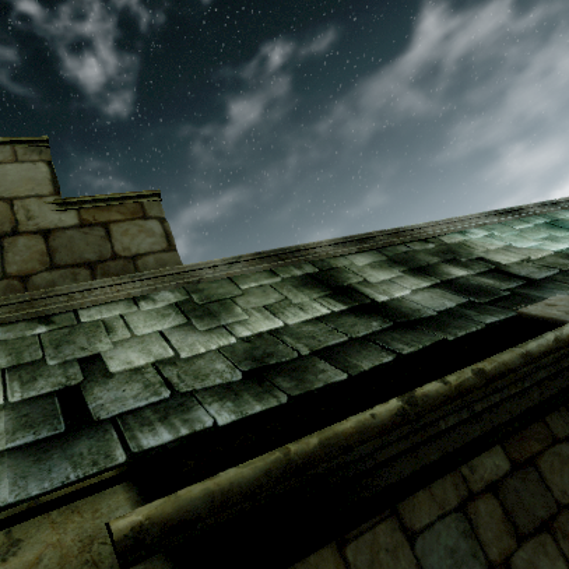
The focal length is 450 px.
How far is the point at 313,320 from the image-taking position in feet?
11.4

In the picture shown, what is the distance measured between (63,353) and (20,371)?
10.5 inches

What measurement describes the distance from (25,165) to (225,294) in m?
2.37

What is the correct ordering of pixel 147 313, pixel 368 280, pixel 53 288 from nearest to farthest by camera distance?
pixel 147 313
pixel 53 288
pixel 368 280

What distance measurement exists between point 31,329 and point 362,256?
122 inches

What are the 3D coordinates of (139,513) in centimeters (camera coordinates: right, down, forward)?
(-53, 83, 166)

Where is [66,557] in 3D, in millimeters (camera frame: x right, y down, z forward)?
(-790, 979, 1632)

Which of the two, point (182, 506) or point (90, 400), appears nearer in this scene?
point (182, 506)

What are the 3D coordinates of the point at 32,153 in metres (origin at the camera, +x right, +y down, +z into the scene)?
(-2.48, -1.30, 4.18)

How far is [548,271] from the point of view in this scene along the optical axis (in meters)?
4.54

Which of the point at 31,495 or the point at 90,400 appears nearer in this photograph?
the point at 31,495

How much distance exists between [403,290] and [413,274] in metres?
0.43

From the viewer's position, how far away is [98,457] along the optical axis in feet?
6.67

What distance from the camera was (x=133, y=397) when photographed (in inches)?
97.4

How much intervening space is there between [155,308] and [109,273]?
2.65 ft

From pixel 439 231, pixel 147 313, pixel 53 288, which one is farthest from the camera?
pixel 439 231

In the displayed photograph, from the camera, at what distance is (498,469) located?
2694mm

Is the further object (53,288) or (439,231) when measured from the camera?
(439,231)

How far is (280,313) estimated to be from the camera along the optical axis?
352 cm

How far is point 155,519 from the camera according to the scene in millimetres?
1657

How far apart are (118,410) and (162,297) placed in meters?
1.33

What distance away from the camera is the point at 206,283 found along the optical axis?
12.6 ft

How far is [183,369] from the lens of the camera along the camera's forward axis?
9.04ft
